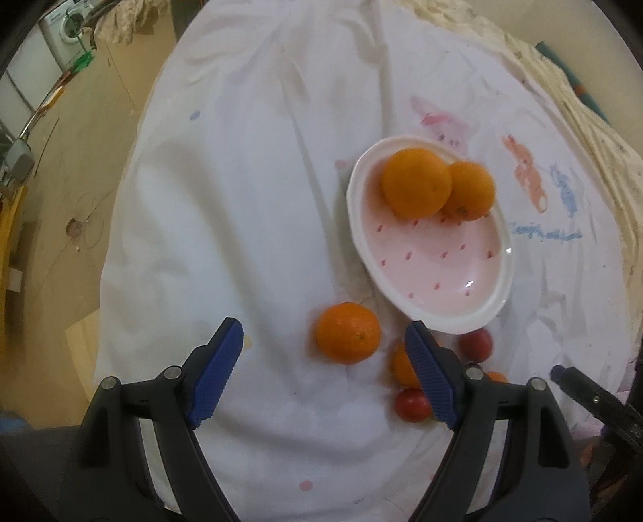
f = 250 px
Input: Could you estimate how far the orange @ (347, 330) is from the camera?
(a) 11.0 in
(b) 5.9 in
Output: (b) 5.9 in
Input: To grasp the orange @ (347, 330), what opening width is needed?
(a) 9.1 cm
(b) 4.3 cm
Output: (b) 4.3 cm
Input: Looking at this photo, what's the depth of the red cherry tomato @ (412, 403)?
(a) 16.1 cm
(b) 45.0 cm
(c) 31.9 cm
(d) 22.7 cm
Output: (a) 16.1 cm
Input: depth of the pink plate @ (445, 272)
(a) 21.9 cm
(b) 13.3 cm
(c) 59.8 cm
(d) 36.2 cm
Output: (a) 21.9 cm
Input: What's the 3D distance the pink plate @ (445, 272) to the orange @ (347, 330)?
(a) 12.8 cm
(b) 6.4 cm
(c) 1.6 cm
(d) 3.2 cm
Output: (a) 12.8 cm
